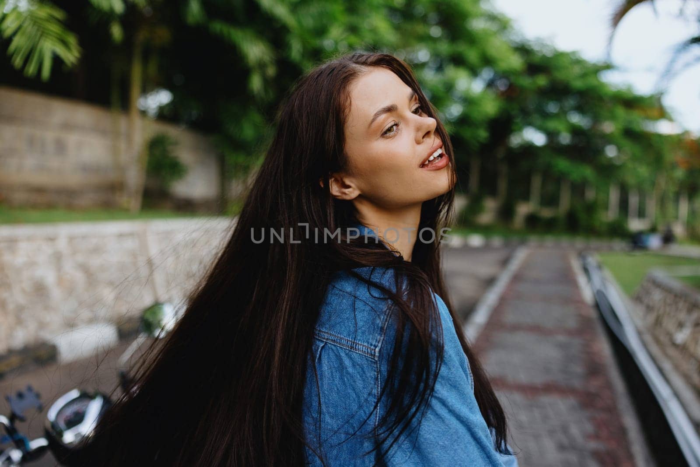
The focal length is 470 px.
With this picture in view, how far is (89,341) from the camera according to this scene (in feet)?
15.1

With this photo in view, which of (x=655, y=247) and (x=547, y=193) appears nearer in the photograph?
(x=655, y=247)

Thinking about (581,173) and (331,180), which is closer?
(331,180)

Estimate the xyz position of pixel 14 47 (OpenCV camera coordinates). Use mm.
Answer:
(-2680, -1488, 3727)

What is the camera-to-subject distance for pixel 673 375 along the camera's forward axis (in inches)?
152

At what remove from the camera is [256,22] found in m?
8.57

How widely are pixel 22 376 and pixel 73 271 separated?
127cm

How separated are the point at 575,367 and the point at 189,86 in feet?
29.3

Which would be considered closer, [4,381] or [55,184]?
[4,381]

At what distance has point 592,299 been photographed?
8734mm

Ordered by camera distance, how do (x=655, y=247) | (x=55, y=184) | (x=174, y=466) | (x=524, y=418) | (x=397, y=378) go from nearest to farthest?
(x=397, y=378) < (x=174, y=466) < (x=524, y=418) < (x=55, y=184) < (x=655, y=247)

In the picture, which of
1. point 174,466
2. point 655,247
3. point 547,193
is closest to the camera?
point 174,466

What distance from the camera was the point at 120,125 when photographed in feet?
27.1

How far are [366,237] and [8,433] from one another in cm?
129

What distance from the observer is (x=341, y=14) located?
903cm

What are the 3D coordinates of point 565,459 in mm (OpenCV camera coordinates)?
(1510, 1579, 3266)

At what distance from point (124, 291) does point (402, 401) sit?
533 centimetres

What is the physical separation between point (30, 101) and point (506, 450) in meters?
7.77

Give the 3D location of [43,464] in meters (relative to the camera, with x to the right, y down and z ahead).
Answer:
(-1.71, 1.29, 2.61)

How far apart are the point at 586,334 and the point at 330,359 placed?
631 centimetres

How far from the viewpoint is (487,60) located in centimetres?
1788

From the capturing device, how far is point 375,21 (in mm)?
10266

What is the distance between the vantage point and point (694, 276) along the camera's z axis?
263 inches
